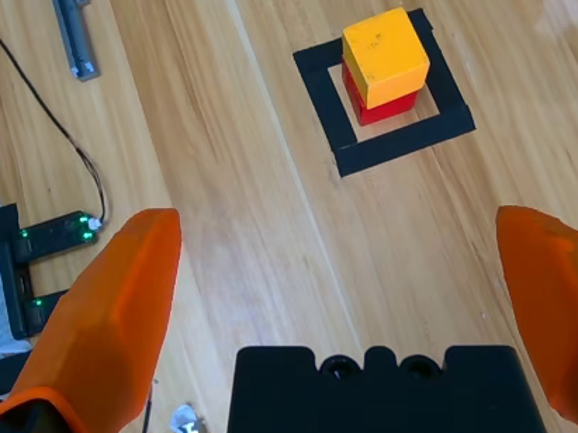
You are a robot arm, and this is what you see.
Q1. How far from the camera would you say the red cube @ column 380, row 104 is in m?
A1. 0.350

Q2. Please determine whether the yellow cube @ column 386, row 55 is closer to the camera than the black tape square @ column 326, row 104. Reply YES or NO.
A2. YES

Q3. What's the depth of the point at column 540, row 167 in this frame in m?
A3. 0.373

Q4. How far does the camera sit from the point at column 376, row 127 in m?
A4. 0.391

